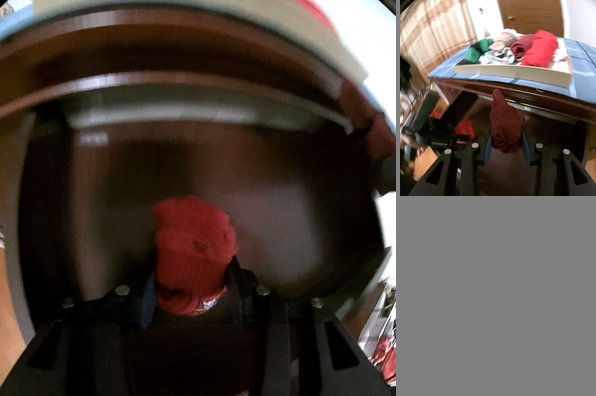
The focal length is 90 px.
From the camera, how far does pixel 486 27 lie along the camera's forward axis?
43.04 inches

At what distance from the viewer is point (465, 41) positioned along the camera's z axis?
1.151 meters

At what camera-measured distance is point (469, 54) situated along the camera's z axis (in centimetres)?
22.9

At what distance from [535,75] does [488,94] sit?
0.123 meters

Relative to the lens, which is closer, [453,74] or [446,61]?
[453,74]

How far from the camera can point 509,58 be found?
0.200 m

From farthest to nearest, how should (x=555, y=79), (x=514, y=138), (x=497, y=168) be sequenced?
(x=497, y=168), (x=555, y=79), (x=514, y=138)

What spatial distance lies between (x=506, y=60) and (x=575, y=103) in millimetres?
165

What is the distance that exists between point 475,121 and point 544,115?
243mm

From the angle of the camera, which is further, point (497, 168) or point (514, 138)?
point (497, 168)

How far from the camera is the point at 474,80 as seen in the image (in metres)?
0.220

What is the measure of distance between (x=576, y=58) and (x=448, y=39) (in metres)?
1.691

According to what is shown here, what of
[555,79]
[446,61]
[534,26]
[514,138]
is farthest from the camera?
[534,26]

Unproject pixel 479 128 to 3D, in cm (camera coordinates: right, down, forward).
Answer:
(-6.3, 10.1, 29.9)

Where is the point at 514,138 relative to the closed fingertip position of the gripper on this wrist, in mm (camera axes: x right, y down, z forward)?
(6, 1, -30)

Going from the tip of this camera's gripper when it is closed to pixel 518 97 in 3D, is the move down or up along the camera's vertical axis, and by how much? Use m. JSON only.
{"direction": "up", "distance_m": 0.045}

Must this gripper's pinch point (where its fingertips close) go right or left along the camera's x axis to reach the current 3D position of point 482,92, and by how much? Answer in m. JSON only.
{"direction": "left", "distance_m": 0.052}

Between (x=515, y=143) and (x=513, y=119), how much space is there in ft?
0.091

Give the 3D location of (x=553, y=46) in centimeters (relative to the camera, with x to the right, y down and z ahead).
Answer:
(13.3, -13.0, 17.2)

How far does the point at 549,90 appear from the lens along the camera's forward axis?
0.135m

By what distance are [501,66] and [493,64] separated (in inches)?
0.75

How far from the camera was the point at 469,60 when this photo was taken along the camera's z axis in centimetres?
23.2

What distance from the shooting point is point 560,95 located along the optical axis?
0.412 feet

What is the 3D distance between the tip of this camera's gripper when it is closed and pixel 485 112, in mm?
221

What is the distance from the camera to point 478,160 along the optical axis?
0.206 feet

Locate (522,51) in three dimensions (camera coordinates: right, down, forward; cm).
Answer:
(5.8, -11.4, 20.0)

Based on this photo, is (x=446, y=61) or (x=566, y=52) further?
(x=446, y=61)
